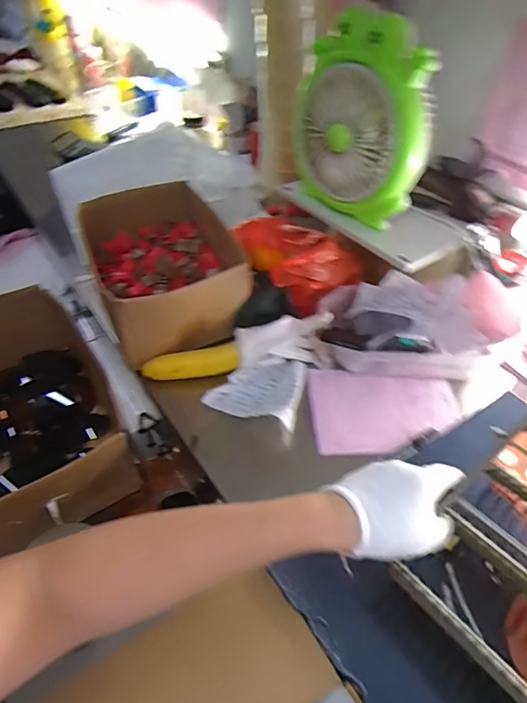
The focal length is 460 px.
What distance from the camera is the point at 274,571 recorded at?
470mm

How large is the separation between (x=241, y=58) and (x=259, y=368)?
1123mm

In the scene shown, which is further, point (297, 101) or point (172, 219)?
point (172, 219)

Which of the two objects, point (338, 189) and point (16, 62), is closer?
point (338, 189)

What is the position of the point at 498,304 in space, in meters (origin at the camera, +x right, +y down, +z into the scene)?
(0.349, -0.070, 0.684)

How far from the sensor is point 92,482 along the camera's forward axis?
630mm

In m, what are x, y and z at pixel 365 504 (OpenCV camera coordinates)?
(0.078, 0.117, 0.350)

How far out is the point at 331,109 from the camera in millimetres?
676

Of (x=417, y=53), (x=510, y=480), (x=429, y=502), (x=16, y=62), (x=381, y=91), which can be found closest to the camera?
(x=429, y=502)

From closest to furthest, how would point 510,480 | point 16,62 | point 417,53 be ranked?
point 510,480
point 417,53
point 16,62

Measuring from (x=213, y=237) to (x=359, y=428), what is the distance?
43.2 centimetres

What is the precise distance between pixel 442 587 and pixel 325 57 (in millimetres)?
687

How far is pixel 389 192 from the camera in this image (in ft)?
2.16

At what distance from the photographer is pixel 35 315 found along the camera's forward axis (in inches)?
31.98

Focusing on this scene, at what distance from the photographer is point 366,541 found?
0.34 metres

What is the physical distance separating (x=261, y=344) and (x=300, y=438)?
0.15 meters

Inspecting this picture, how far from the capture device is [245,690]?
42.1 cm

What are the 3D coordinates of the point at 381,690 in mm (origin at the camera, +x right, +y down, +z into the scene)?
(113, 326, 441)

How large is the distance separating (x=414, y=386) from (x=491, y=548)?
0.29 metres

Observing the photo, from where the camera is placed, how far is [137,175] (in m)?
1.15

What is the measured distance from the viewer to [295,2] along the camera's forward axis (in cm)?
78.7

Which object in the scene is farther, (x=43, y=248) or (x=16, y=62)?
(x=16, y=62)

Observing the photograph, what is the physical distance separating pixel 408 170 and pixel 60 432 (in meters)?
0.71
